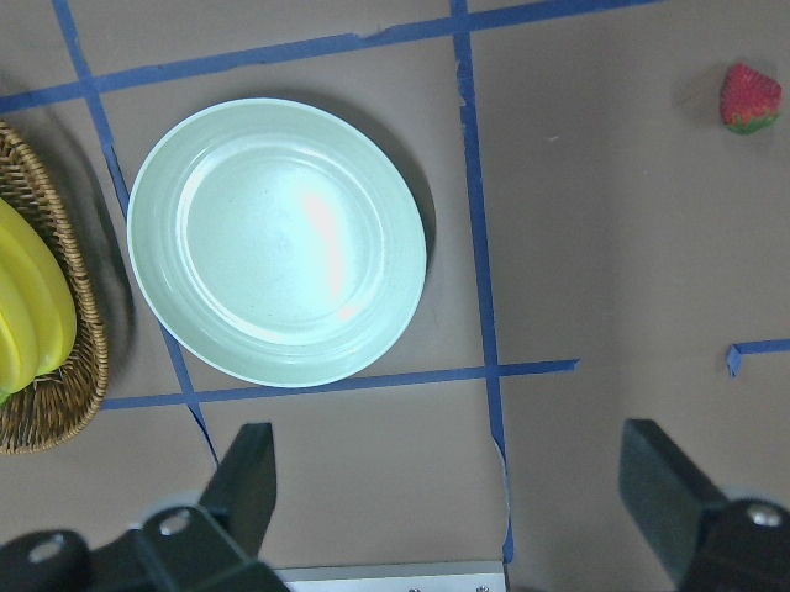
Prompt: lateral delta fingertips to the pale mint plate at (278, 239)
(in inches) Positive means right.
Response: -4.0

Prompt: by how far is the pale mint plate at (278, 239) above or below the gripper axis in the wrist cam image
(in inches) Positive means up.
Response: +1.1

Prompt: The pale mint plate at (278, 239) — how far ahead of the fingertips along the approach axis? (in inches)
Response: 9.5

